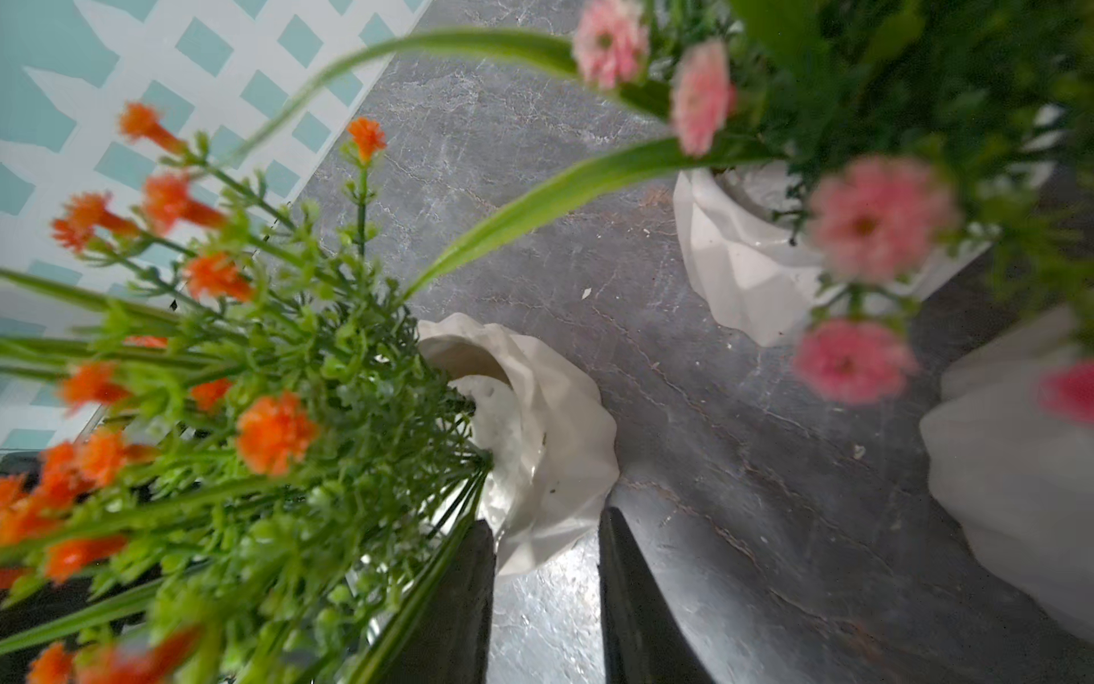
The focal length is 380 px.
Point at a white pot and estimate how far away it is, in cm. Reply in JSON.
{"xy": [556, 468], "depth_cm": 11.6}
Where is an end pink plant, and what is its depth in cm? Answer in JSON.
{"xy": [613, 36], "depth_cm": 4.8}
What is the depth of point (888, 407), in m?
0.14
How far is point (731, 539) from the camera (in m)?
0.15
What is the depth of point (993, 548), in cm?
11.6
